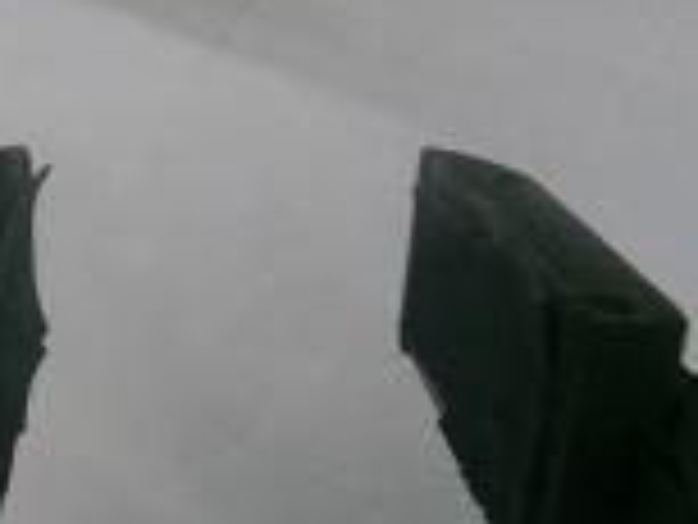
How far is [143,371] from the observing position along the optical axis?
16.5cm

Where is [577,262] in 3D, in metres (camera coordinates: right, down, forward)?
(0.017, 0.000, 0.082)

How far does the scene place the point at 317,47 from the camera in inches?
8.07

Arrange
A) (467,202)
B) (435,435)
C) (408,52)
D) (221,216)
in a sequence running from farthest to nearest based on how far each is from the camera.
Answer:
(408,52) → (221,216) → (435,435) → (467,202)

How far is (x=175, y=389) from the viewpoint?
16.3 centimetres

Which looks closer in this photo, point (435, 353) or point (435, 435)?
point (435, 353)

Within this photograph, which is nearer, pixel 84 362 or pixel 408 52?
pixel 84 362

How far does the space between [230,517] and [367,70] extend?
94 millimetres

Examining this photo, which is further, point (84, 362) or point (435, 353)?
point (84, 362)

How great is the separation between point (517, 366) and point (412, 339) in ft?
0.070

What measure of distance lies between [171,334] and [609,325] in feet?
0.348

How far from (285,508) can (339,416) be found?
0.056ft

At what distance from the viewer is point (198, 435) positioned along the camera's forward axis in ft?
0.522

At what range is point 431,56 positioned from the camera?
0.203 m

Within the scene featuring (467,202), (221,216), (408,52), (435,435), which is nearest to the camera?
(467,202)

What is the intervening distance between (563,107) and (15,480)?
119 millimetres

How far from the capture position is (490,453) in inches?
3.46

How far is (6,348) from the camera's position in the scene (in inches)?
3.15

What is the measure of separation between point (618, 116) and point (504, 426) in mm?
121

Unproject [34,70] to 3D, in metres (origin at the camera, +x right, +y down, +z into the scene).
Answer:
(-0.068, -0.041, 0.204)

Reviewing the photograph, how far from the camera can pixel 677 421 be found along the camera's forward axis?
78mm

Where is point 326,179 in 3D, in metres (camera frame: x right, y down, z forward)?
(-0.005, -0.015, 0.186)

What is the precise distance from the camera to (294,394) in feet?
0.534
